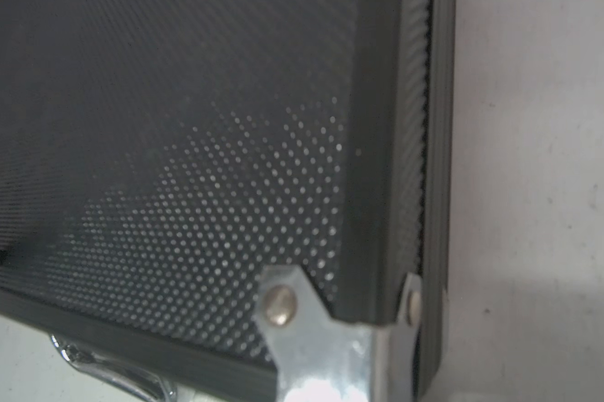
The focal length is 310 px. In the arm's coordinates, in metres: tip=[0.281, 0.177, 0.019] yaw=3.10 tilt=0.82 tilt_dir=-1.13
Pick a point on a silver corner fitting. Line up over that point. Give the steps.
Silver corner fitting: pixel (319, 368)
Spot straight below the gripper: (335, 377)
Gap right in the picture ≈ 0.021 m, after correcting for the viewing angle (in raw pixels, the point is left of the landing spot)
Gap up in the picture ≈ 0.015 m
Picture right, in the arm's axes = (cos(yaw), sin(yaw)) = (cos(3.10), sin(3.10)) = (-0.999, 0.042)
Picture up, in the arm's axes = (-sin(yaw), cos(yaw)) = (-0.042, -0.999)
Move = gap right × picture right + gap up × picture up = 0.021 × (-0.999, 0.042) + 0.015 × (-0.042, -0.999) = (-0.022, -0.014) m
Goal = tip + move = (0.281, 0.177) + (-0.022, -0.014) = (0.259, 0.163) m
Distance to move = √((-0.022)² + (-0.014)²) = 0.026 m
Lined up to begin with (within 0.02 m)? 0.026 ≥ 0.02, so no
